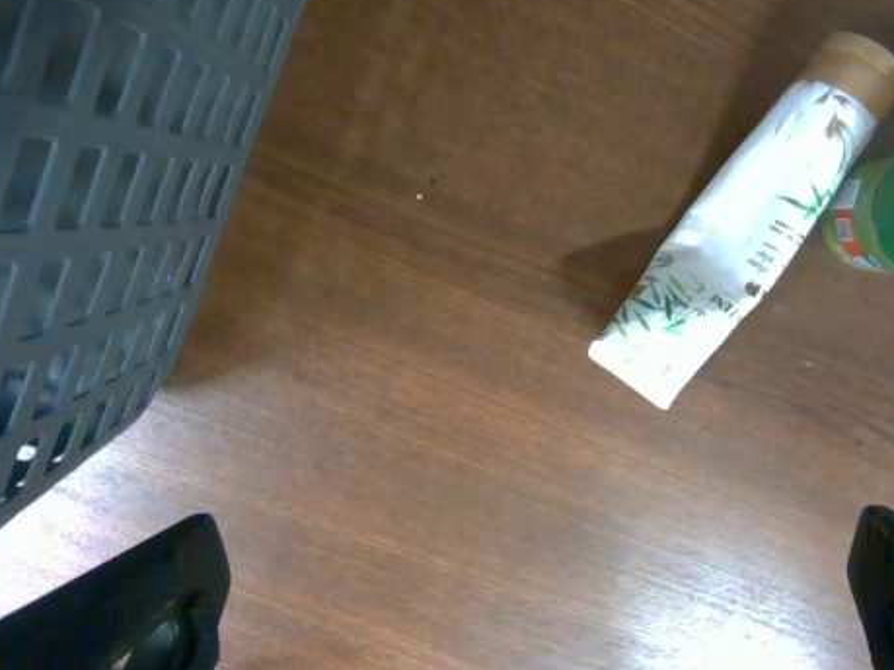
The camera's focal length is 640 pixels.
Camera view: the grey basket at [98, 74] left or right of the gripper? Tell me briefly. Answer: I'd say left.
Still short of the grey basket after the jaws advance 20 cm straight ahead? True or false? Answer: false
From the hand camera, give the grey basket's vertical offset from the gripper centerline. (Unit: cm) Tell me briefly. Answer: Go 5.7 cm up.
